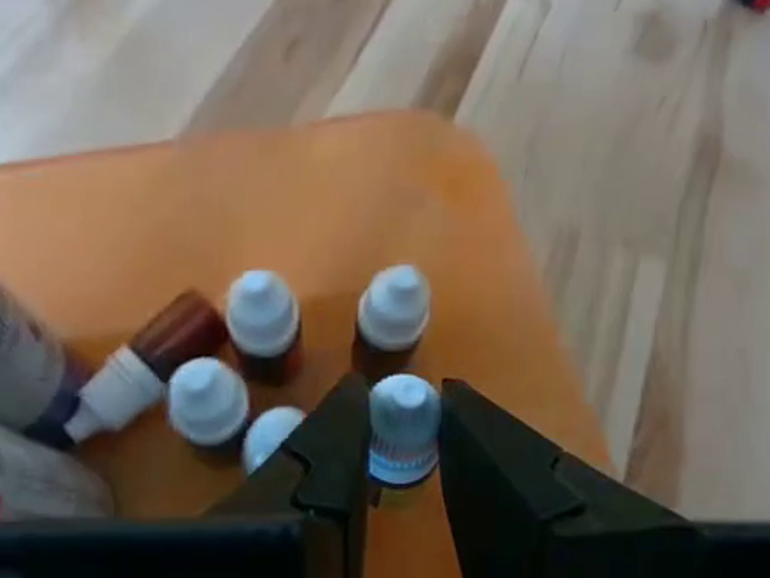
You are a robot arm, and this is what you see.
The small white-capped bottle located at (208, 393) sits 11.3 centimetres from the camera.
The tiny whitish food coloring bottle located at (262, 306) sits 12.6 centimetres from the camera.
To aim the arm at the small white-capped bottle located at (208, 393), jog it 4.1 centimetres to the left and 0.1 centimetres up.
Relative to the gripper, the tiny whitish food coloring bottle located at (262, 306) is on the left.
